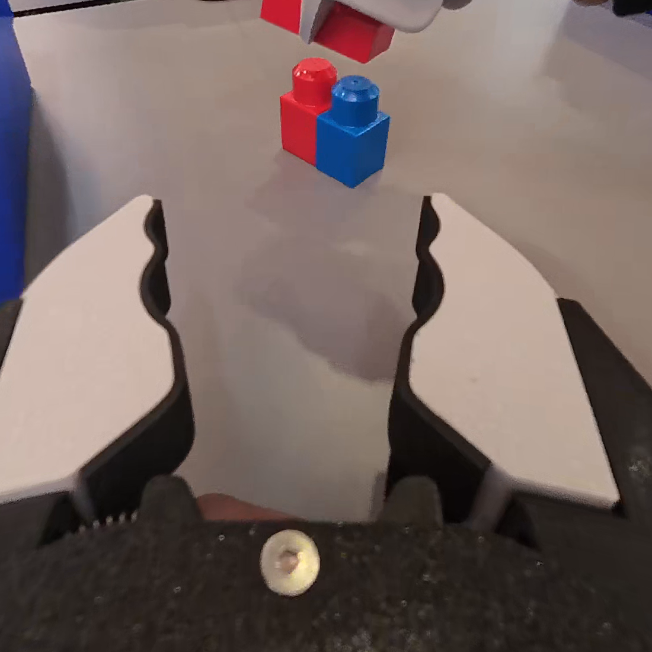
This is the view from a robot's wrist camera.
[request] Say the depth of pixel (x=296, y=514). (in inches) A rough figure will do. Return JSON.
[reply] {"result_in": 7}
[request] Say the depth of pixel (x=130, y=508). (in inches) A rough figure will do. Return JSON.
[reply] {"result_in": 3}
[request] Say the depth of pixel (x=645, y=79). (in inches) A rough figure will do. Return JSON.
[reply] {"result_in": 14}
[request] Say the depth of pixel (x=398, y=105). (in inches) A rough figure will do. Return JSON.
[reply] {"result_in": 13}
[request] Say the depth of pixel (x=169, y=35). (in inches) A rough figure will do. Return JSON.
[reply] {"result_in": 16}
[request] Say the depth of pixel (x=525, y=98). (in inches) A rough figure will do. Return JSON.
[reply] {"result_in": 14}
